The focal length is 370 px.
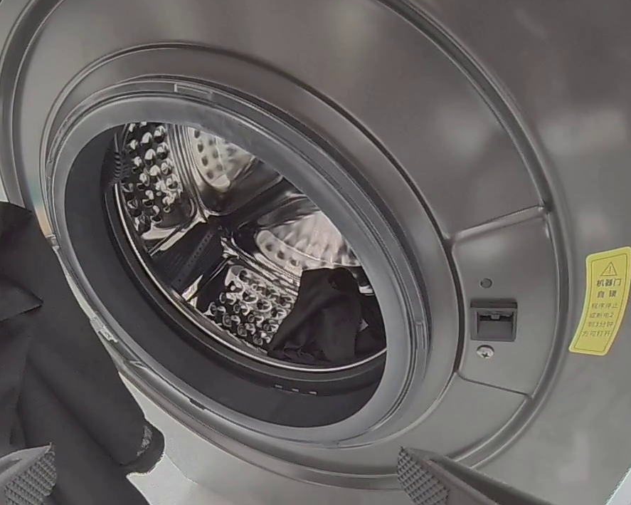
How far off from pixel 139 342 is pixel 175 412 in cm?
11.5

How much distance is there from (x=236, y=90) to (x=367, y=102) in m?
0.058

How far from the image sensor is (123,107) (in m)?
0.175

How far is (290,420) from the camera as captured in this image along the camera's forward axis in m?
0.319

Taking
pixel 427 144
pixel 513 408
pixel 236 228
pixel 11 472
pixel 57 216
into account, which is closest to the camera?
pixel 11 472

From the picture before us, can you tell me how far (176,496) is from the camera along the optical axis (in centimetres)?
57.7

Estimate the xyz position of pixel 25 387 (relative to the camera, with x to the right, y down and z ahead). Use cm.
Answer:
(-15.3, 7.4, 15.1)

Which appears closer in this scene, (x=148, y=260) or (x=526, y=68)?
(x=526, y=68)

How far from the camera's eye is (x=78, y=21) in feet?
0.496

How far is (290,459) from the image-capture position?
0.340 m

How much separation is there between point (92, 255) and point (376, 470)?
32.4 centimetres

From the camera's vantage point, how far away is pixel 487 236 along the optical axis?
0.152 meters

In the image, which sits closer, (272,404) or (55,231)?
(55,231)

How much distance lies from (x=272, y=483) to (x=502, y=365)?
33.7cm

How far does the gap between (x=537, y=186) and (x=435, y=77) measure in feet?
0.174

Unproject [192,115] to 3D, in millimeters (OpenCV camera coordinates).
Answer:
(-56, -67, 164)

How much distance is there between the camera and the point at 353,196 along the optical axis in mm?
163

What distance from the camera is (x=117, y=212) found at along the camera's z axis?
341 mm

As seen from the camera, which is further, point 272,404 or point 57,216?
point 272,404

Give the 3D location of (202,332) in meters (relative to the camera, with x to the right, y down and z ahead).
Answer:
(-0.129, 0.093, 0.410)

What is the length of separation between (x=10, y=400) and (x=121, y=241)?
237 mm

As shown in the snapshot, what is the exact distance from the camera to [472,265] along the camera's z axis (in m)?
0.163

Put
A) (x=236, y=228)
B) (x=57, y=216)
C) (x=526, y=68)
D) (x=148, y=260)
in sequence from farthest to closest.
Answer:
(x=236, y=228) → (x=148, y=260) → (x=57, y=216) → (x=526, y=68)
